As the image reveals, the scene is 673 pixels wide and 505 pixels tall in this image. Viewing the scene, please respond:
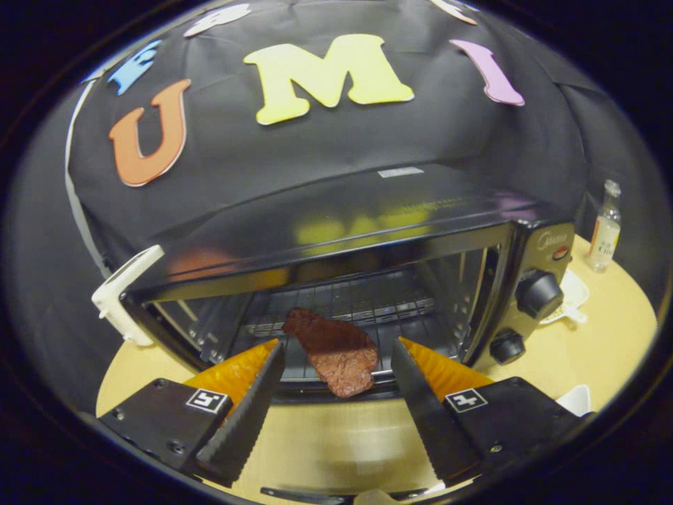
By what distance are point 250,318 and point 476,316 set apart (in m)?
0.249

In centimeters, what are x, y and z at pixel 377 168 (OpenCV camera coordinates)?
(8.7, -20.5, 44.6)

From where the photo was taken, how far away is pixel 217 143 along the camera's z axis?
15.74 inches

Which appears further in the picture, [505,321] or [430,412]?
[505,321]

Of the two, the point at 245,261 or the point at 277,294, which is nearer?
the point at 245,261

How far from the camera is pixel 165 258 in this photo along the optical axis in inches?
6.52

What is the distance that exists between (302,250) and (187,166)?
511 millimetres

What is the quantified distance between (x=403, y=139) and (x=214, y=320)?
1.651 feet

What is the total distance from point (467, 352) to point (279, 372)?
162 millimetres

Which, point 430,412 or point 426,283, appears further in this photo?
point 426,283

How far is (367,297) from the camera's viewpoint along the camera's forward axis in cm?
28.2

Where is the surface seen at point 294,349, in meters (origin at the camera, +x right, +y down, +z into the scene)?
(-0.045, 0.117, 0.215)

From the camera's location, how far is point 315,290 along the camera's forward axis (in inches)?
12.58

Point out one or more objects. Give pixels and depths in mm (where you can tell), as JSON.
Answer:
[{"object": "small clear bottle", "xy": [606, 228]}, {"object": "pale wooden table", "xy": [615, 330]}, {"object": "toaster oven", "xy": [369, 280], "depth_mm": 319}]

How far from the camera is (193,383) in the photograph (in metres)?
0.076

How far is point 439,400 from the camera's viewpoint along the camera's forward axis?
0.068m

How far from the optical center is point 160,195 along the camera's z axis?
422mm

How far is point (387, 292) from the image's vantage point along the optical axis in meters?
0.284
